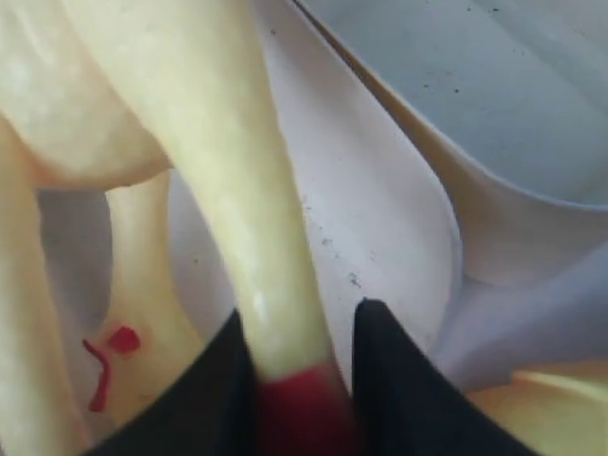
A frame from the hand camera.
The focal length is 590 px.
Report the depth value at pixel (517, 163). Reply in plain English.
Along the camera's viewing axis, pixel (517, 163) is 344 mm out.
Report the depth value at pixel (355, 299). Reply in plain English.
Along the camera's viewing axis, pixel (355, 299) is 320 mm out.
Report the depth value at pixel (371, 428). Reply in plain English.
Along the camera's viewing axis, pixel (371, 428) is 75 mm out.
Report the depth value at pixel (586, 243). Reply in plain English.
Along the camera's viewing axis, pixel (586, 243) is 217 mm out.
